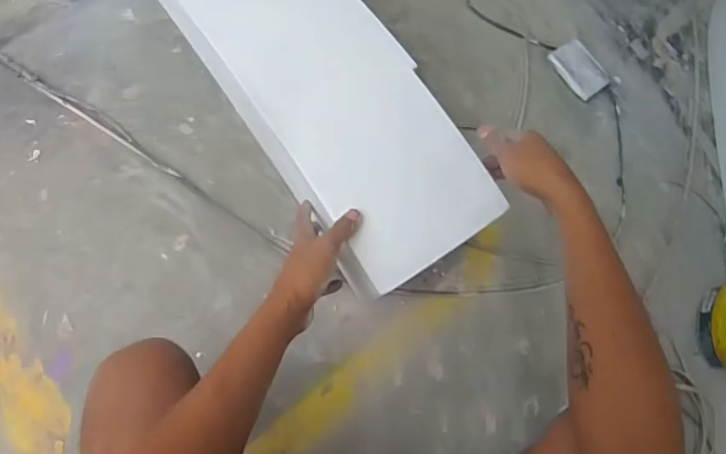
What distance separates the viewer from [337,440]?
0.698 metres

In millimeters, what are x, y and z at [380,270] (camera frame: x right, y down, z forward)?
(19, 45, 551)

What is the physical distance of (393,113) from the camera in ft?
1.917

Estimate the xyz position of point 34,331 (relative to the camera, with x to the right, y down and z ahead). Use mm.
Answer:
(-477, 159, 645)

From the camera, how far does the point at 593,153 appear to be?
3.015 ft

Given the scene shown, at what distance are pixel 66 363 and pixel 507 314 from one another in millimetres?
675

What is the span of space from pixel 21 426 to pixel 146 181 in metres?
0.429

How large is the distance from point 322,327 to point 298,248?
239 millimetres

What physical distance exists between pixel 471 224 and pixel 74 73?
0.692 metres

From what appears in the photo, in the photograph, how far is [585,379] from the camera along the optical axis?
0.360 m

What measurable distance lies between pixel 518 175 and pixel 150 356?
407 millimetres

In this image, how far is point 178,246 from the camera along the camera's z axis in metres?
0.730

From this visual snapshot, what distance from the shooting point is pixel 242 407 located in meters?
0.415

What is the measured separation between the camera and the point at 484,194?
0.583 m

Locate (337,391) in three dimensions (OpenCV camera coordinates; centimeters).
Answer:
(-2.9, 23.3, 72.0)

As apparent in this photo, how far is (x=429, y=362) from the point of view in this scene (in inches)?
29.65

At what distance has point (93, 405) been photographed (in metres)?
0.416
